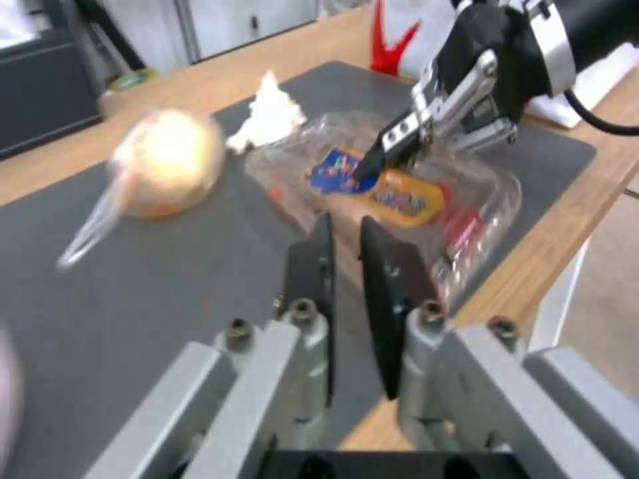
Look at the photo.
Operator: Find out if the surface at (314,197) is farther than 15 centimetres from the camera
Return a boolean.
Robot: true
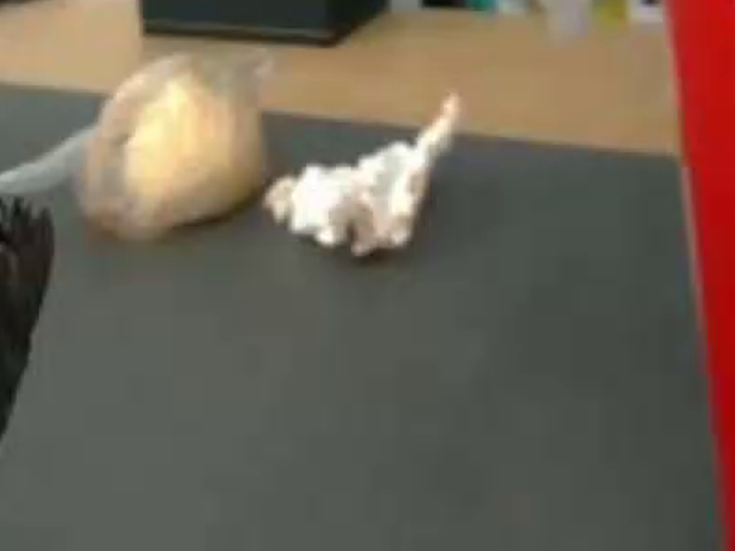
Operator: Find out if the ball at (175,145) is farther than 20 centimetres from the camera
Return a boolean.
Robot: true
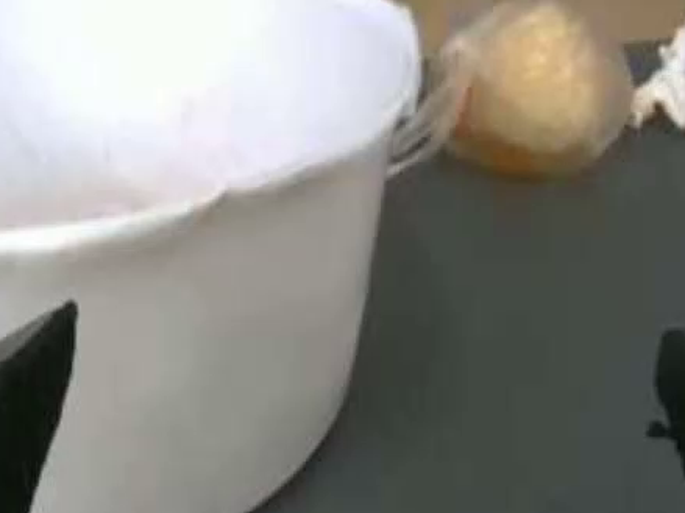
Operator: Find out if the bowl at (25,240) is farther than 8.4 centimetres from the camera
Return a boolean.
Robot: true
